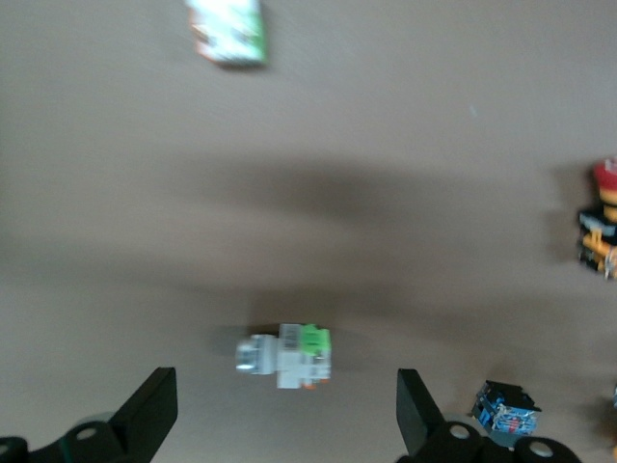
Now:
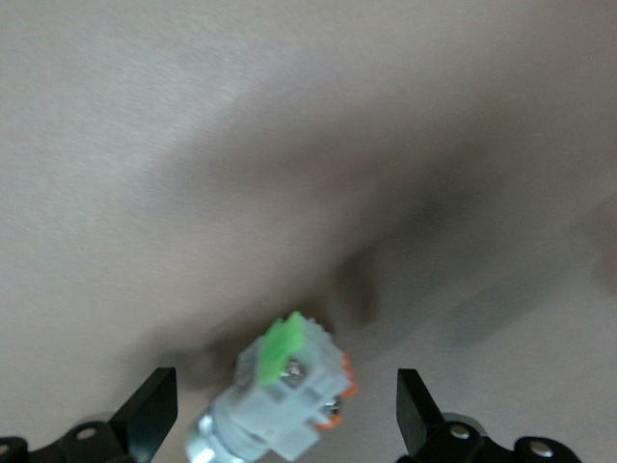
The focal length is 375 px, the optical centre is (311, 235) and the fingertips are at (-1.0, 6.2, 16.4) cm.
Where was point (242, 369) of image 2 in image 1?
[287, 334]
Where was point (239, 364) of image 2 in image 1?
[283, 329]
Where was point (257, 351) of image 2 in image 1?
[297, 331]
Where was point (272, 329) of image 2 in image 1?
[307, 326]
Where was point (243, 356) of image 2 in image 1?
[285, 326]
